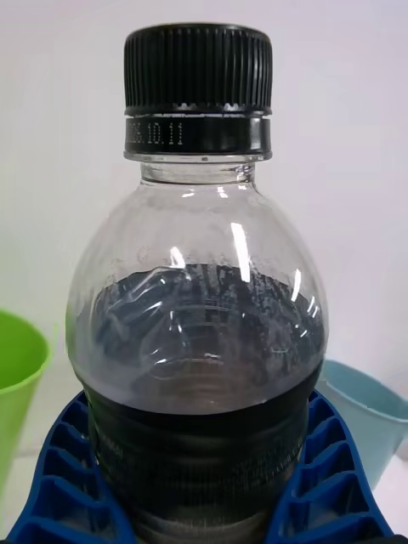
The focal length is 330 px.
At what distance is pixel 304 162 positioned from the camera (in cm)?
52.0

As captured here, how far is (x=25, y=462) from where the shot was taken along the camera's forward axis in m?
0.44

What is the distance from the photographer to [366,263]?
661 millimetres

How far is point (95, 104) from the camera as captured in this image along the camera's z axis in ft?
1.17

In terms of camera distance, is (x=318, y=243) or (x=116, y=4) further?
(x=318, y=243)

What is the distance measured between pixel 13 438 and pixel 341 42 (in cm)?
63.0

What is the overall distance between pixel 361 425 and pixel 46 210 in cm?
47.8

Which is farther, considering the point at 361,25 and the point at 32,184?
the point at 361,25

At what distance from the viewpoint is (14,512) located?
37.4 centimetres

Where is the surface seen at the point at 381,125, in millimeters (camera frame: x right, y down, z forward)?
(305, -253, 565)

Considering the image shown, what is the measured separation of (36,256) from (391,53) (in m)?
0.60

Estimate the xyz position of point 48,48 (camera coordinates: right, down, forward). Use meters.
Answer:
(-0.151, -0.220, 0.324)

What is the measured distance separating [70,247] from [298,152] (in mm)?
360

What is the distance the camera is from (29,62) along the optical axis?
0.32 m

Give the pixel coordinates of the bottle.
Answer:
[200, 340]

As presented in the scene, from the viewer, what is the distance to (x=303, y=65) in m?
0.47

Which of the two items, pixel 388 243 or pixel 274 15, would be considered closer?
pixel 274 15

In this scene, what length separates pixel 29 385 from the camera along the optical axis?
0.853ft
